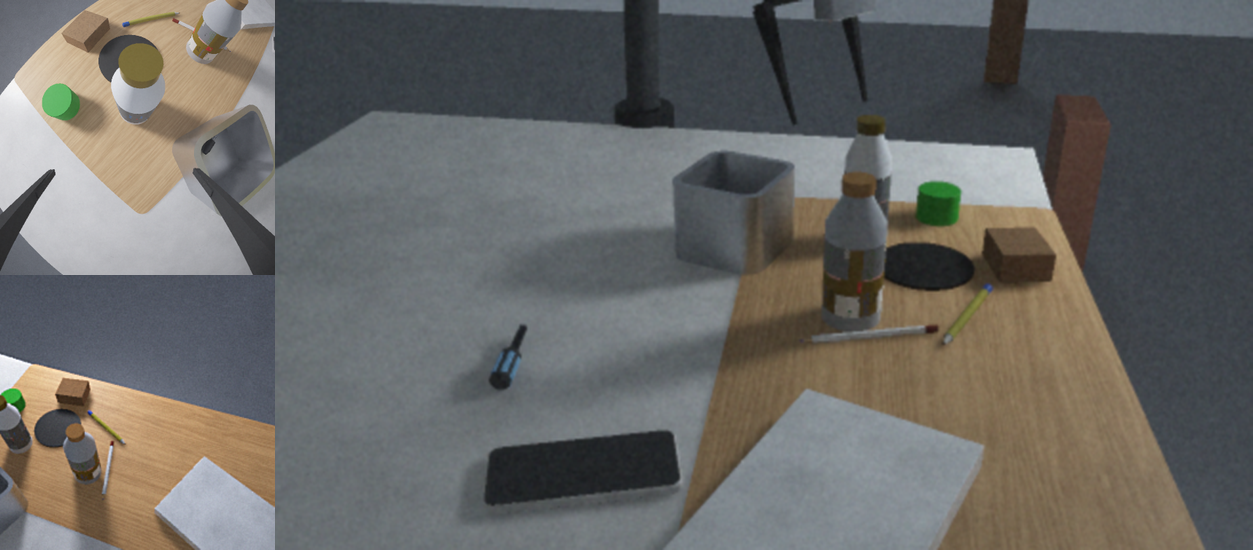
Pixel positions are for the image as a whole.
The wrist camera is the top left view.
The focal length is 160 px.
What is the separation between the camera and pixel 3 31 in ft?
3.11

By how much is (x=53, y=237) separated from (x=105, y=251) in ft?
0.32

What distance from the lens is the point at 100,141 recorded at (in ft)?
0.76

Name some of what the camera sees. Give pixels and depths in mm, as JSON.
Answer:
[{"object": "bottle", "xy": [139, 74], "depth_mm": 94}, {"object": "box", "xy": [86, 31], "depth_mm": 205}, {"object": "pencil", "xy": [190, 28], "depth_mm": 241}, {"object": "pen", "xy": [149, 18], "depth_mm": 235}, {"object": "bin", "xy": [230, 155], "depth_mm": 236}, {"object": "cylinder", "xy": [61, 102], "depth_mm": 194}]

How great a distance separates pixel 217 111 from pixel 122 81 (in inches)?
7.61

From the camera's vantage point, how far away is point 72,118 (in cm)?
23.1

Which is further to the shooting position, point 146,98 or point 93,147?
point 93,147

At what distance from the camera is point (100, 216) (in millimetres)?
228

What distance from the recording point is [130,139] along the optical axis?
233mm

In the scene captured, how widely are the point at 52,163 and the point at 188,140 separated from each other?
206 millimetres

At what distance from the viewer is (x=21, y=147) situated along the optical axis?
0.23 meters

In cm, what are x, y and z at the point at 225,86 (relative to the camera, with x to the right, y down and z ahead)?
(16.0, -8.7, 24.4)

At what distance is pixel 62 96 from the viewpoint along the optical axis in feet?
0.64

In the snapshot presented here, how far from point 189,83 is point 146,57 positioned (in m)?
0.17

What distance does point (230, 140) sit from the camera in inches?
9.33

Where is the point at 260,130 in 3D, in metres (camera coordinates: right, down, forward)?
(0.159, -0.005, 0.161)
